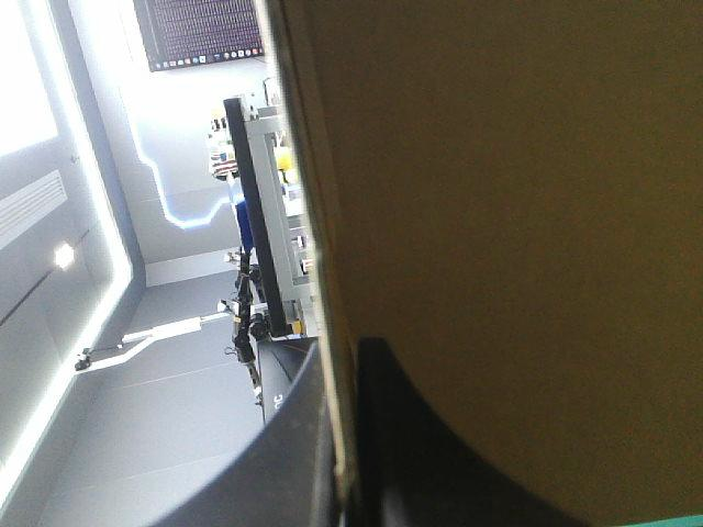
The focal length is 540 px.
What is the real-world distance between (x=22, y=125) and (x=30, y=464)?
1.96 m

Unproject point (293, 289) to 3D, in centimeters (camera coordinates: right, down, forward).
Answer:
(-16.5, 16.4, 168.3)

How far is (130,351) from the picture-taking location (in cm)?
205.3

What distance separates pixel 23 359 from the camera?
9.839 ft

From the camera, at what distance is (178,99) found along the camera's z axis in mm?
4313

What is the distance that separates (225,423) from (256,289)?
1.66m

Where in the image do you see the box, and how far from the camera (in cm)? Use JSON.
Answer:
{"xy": [517, 197], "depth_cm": 12.9}

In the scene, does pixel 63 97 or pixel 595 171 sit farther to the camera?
pixel 63 97

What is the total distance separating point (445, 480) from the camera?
67mm

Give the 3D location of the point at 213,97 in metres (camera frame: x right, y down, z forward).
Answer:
(-1.067, -1.118, 4.363)

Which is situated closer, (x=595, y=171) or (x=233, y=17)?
(x=595, y=171)

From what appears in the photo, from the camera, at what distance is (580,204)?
0.425 ft

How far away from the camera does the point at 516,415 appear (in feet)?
0.47

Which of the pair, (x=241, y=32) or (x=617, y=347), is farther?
(x=241, y=32)

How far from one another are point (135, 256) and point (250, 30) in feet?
6.68

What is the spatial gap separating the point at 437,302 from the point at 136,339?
2121 mm

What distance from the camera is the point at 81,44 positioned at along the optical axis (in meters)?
4.07

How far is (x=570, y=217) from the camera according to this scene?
130 mm
